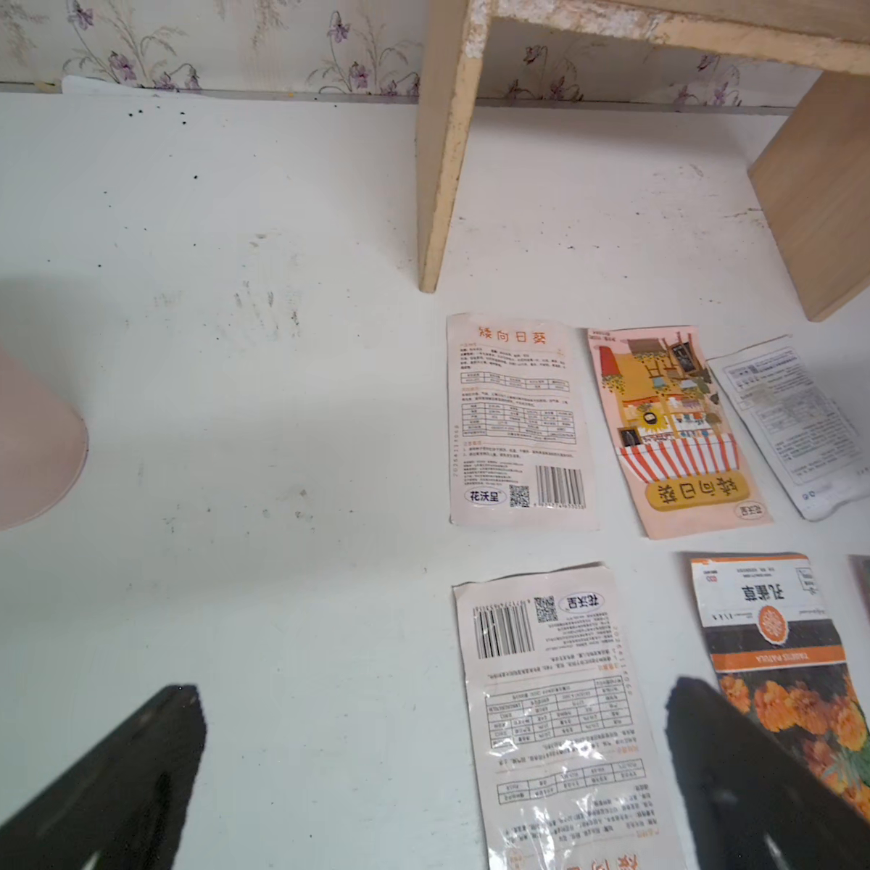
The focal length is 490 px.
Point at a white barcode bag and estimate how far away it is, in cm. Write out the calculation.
Location: (554, 716)
Opposite edges: (472, 740), (646, 714)
Span in the image = √((646 − 472)² + (740 − 714)²) = 176 px
Physical span ≈ 11.4 cm
Depth = focal length × physical span ÷ span in the image = 490 × 11.4 ÷ 176 = 31.7 cm
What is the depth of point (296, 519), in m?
0.33
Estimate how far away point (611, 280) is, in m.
0.46
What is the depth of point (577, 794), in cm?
29.1
